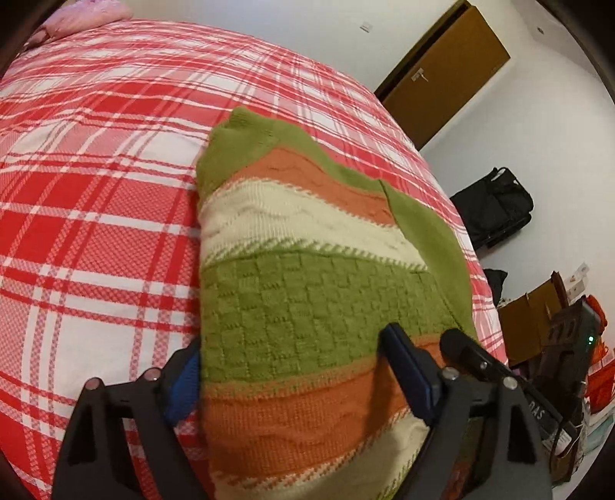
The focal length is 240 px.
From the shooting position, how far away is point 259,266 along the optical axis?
0.085 metres

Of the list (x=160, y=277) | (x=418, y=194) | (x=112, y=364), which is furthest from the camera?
(x=418, y=194)

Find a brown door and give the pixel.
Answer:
[442, 73]

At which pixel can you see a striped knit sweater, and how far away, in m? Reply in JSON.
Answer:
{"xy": [308, 292], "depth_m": 0.087}

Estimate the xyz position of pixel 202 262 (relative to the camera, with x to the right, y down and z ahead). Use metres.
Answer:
(-0.041, 0.000, 0.092)

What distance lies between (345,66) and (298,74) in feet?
5.384

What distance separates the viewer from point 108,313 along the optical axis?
0.079m

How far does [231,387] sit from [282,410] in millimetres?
18

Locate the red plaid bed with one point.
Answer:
[96, 231]

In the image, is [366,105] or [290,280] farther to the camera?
[366,105]

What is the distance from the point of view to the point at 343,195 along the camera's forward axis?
0.156 metres

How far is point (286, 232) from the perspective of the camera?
0.309ft

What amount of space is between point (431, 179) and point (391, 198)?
392 millimetres

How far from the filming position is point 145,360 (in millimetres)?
79

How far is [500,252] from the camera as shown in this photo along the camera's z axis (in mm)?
1362

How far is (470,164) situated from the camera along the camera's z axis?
5.614 ft

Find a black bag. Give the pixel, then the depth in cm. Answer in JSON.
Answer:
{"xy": [496, 208], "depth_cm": 130.6}

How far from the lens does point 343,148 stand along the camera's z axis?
0.311 metres

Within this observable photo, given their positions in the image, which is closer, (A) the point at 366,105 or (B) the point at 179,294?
(B) the point at 179,294

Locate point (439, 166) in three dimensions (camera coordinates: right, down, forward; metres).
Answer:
(1.508, -1.031, 2.074)

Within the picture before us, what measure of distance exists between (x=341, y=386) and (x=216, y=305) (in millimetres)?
54
